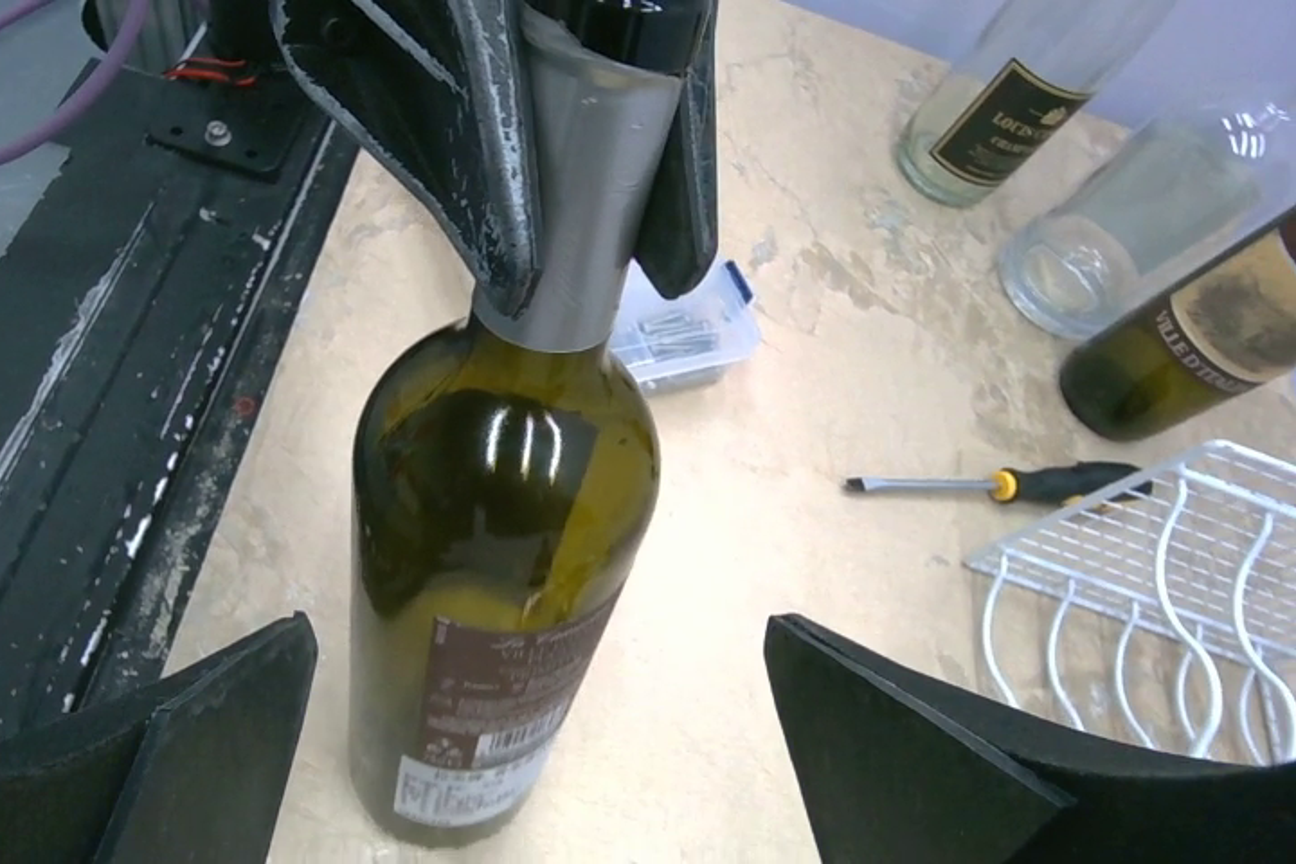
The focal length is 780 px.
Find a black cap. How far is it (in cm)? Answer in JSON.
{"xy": [641, 40], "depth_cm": 11.6}
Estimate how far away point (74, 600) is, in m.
0.31
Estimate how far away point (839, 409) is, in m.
0.46
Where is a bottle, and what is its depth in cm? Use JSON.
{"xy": [1203, 342], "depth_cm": 43.2}
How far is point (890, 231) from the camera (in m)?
0.55
